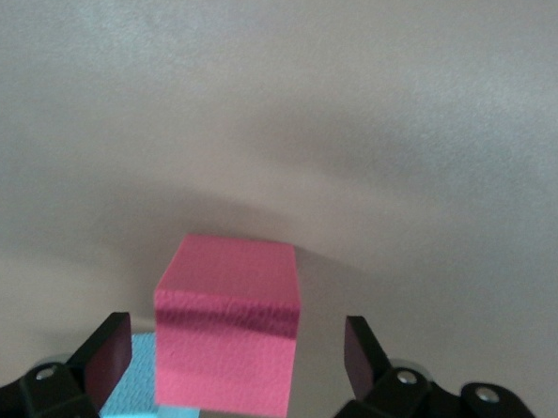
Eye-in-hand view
- the light blue block at (131, 380) vert. offset from the gripper axis, wrist cam: Down: 3 centimetres
- the light blue block at (131, 380) along-axis distance ahead of gripper: 2 centimetres
- gripper aim correction toward the pinkish-red block at (228, 329): Left: 0 centimetres; up: 1 centimetre
